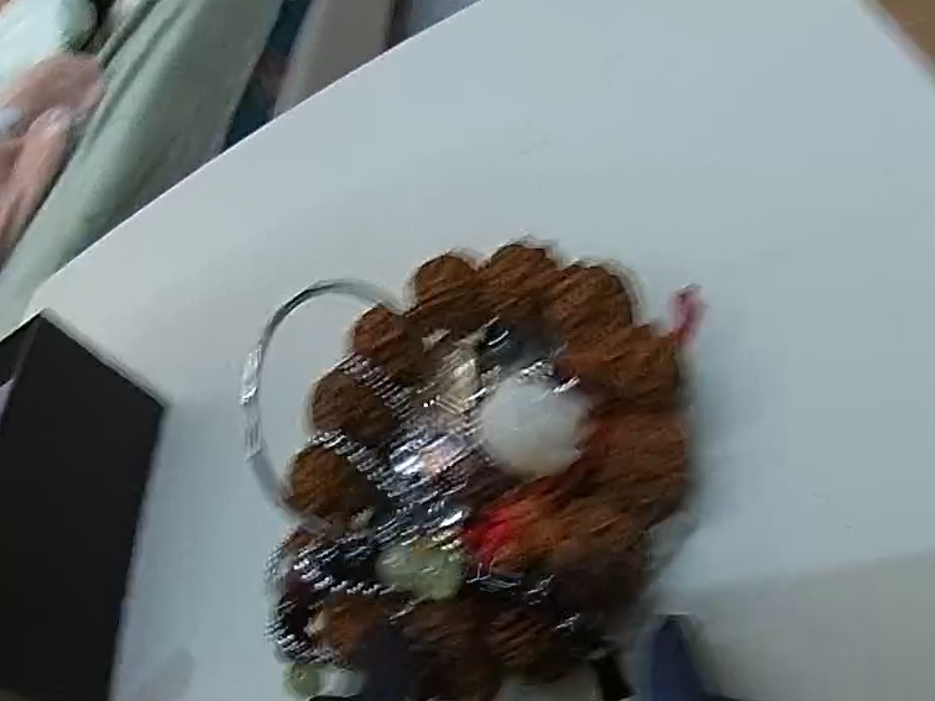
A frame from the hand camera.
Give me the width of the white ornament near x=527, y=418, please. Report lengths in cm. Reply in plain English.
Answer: The white ornament near x=527, y=418 measures 1.8 centimetres across.
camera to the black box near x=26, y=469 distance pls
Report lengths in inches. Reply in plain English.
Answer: From the lens, the black box near x=26, y=469 is about 7.5 inches away.
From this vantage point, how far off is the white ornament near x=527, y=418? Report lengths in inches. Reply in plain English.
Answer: Relative to the camera, the white ornament near x=527, y=418 sits at a depth of 5.0 inches.
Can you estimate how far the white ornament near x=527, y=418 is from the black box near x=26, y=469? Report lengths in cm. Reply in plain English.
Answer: The Euclidean distance from the black box near x=26, y=469 to the white ornament near x=527, y=418 measures 15.9 centimetres.
